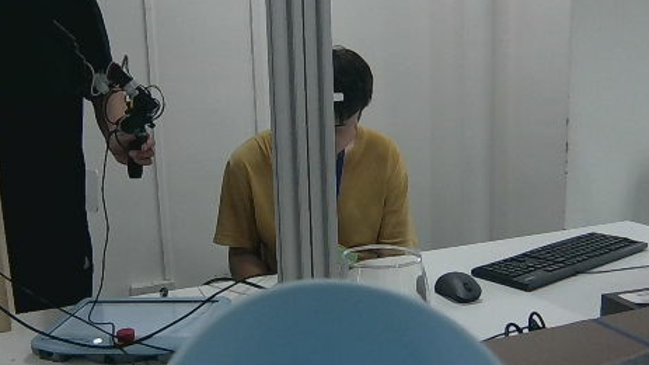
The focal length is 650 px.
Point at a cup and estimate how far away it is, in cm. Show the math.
Location: (386, 267)
Edge pixels: (342, 253), (427, 277)
Size in the image = sqrt((427 - 342)^2 + (277 - 253)^2) = 88 px
True size: about 6.6 cm
Distance from the camera = focal length * true size / size in the image = 650 * 6.6 / 88 = 48.8 cm
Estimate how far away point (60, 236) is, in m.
1.55
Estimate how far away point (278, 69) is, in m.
0.64
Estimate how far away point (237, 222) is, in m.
1.67
